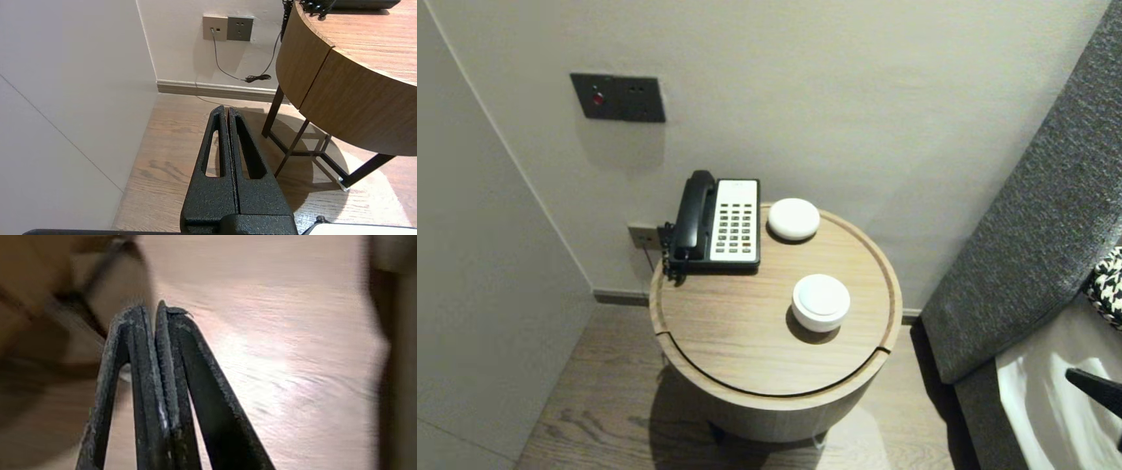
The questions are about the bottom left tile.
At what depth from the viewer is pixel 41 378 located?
0.813 meters

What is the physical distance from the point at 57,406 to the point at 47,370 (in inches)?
2.61

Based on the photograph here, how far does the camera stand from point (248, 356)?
0.796 metres

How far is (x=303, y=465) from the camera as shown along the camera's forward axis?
29.07 inches

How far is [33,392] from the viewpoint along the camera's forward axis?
31.72 inches

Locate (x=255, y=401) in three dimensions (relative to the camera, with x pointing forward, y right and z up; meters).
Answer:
(0.775, 0.062, -0.071)

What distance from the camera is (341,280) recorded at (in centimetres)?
81.8

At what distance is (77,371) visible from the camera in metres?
0.813

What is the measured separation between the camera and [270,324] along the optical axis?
2.657ft

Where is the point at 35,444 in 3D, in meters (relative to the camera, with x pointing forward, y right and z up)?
(0.780, -0.275, -0.147)

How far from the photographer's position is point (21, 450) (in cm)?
77.8

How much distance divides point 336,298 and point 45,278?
540 mm

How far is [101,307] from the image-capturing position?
84.9cm

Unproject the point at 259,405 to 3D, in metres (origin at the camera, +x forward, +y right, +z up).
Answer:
(0.771, 0.068, -0.076)
